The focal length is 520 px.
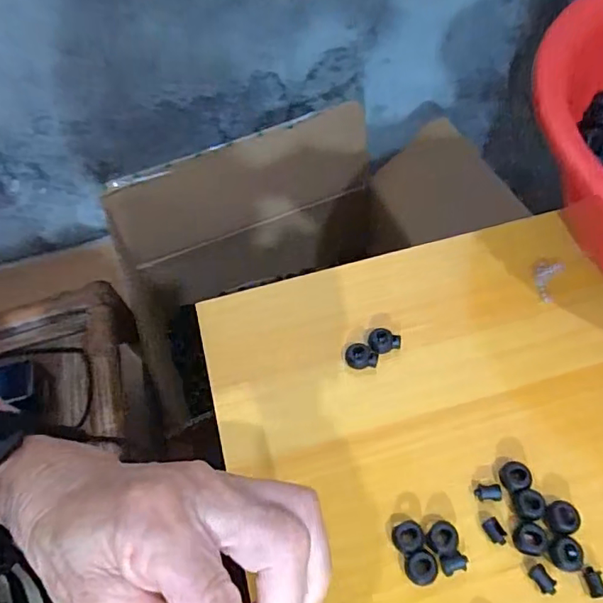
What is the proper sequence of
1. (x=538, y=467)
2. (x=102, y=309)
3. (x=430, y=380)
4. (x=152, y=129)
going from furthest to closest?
(x=152, y=129) → (x=102, y=309) → (x=430, y=380) → (x=538, y=467)

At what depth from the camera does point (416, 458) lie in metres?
0.33

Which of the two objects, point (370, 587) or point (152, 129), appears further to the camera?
point (152, 129)

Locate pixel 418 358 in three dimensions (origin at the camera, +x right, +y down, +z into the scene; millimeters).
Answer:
(81, 40, 363)

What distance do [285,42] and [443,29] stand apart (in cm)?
28.7

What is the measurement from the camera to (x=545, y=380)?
0.35 meters

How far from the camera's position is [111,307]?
2.356 feet

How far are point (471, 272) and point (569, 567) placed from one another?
0.20 metres

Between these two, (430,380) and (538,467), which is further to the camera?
(430,380)

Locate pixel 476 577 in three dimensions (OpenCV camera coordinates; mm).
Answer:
(96, 151, 288)

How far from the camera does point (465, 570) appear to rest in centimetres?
28.7

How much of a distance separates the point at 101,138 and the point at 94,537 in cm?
84.5

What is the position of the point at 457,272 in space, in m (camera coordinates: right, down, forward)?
(0.118, -0.022, 0.397)

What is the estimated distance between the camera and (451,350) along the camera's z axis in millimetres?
366

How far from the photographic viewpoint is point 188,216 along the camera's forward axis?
2.562ft

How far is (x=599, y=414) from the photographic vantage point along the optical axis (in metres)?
0.34

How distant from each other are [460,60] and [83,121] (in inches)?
26.67

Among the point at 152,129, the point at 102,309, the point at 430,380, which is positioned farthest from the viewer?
the point at 152,129

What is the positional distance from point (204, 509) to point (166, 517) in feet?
0.06

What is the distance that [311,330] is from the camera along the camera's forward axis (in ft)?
1.25

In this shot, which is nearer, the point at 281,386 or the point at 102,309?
the point at 281,386

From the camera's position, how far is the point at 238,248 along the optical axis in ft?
2.79

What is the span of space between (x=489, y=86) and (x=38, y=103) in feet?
2.65
